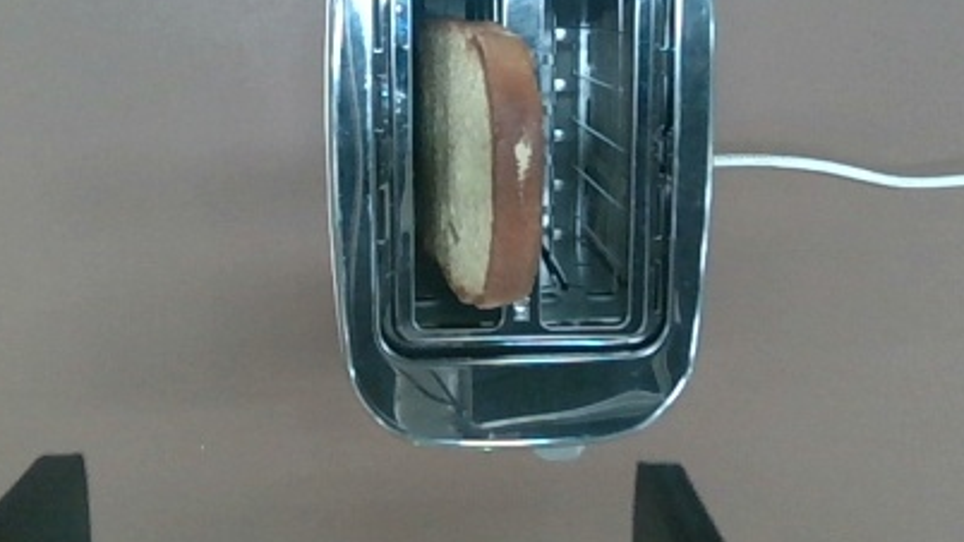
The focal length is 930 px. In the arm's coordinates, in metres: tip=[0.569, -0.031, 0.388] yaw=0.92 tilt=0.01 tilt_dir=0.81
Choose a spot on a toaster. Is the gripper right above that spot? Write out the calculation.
Toaster: at (677, 145)
Going straight down, the gripper lands at: (394, 232)
Error right in the picture ≈ 0.114 m
Error up in the picture ≈ 0.034 m
Picture right, in the arm's axes = (cos(yaw), sin(yaw)) = (cos(0.92), sin(0.92)) = (0.606, 0.796)
Picture up, in the arm's axes = (-sin(yaw), cos(yaw)) = (-0.796, 0.606)
Move = error right × picture right + error up × picture up = 0.114 × (0.606, 0.796) + 0.034 × (-0.796, 0.606) = (0.042, 0.111) m
New position = tip + move = (0.569, -0.031) + (0.042, 0.111) = (0.611, 0.080) m
Length of the move = √(0.042² + 0.111²) = 0.119 m
Lined up (within 0.02 m)? 0.119 ≥ 0.02, so no
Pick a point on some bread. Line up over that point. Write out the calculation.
Bread: at (476, 164)
Going straight down, the gripper lands at: (394, 232)
Error right in the picture ≈ 0.031 m
Error up in the picture ≈ 0.032 m
Picture right, in the arm's axes = (cos(yaw), sin(yaw)) = (cos(0.92), sin(0.92)) = (0.606, 0.796)
Picture up, in the arm's axes = (-sin(yaw), cos(yaw)) = (-0.796, 0.606)
Move = error right × picture right + error up × picture up = 0.031 × (0.606, 0.796) + 0.032 × (-0.796, 0.606) = (-0.007, 0.044) m
New position = tip + move = (0.569, -0.031) + (-0.007, 0.044) = (0.562, 0.013) m
Length of the move = √((-0.007)² + 0.044²) = 0.045 m
Lined up before moving (within 0.02 m)? 0.045 ≥ 0.02, so no
